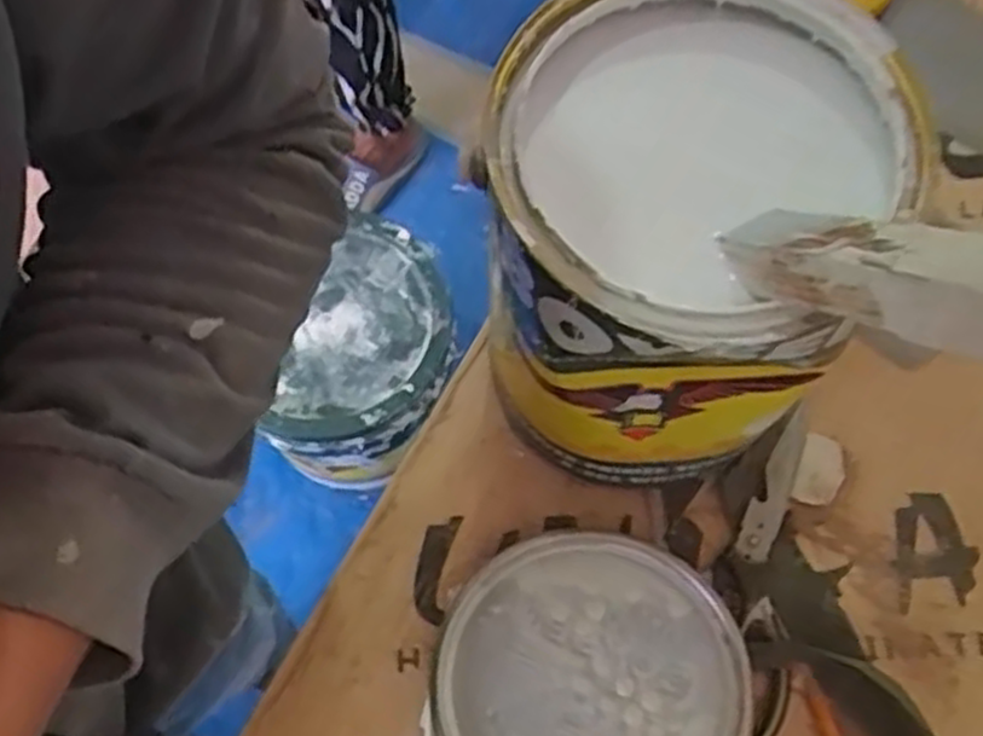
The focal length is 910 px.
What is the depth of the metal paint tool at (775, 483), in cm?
49.0
